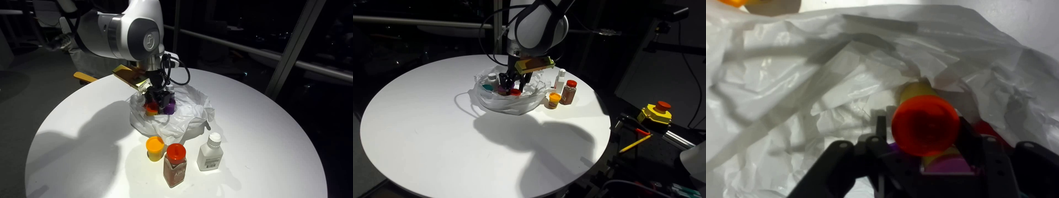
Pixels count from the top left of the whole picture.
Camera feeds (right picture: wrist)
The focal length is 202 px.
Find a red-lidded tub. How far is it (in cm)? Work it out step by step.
Location: (923, 119)
Edges: (898, 145), (944, 100)
Apparent span = √((944 - 898)² + (145 - 100)²) = 64 px
Physical span ≈ 4.8 cm
Depth = focal length · physical span / apparent span = 202 · 4.8 / 64 = 15.1 cm
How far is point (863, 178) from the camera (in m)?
0.23
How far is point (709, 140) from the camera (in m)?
0.12
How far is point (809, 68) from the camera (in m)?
0.11
